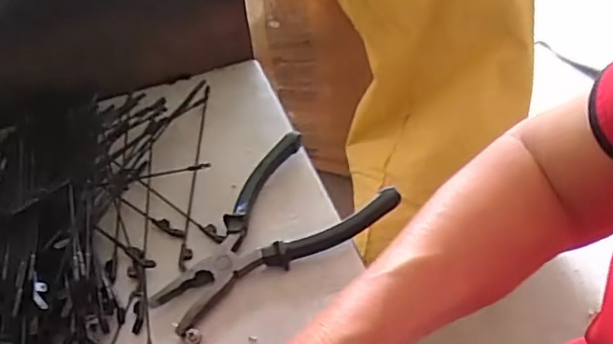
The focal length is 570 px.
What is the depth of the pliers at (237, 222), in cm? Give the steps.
Opposite edges: (150, 305), (400, 195)
Real size across the view ~ 19.0 cm
Size in the image = sqrt((400 - 150)**2 + (305 - 195)**2) = 273 px
Depth = focal length * real size / size in the image = 570 * 19.0 / 273 = 39.7 cm
